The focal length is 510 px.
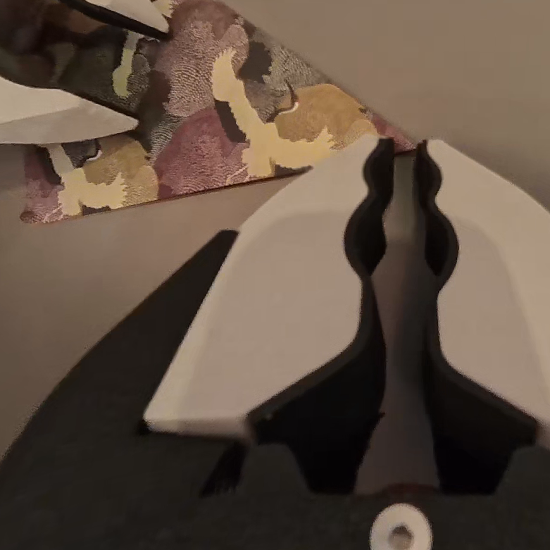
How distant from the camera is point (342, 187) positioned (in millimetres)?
103

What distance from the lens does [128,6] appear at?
164mm

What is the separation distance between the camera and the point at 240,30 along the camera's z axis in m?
0.165

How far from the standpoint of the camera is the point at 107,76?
0.195 m

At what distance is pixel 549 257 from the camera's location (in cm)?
7.9

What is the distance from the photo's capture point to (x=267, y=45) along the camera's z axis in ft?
0.525

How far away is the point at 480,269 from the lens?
0.080 metres

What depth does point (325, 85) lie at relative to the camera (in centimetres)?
15.1

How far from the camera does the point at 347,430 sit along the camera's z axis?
7.7cm
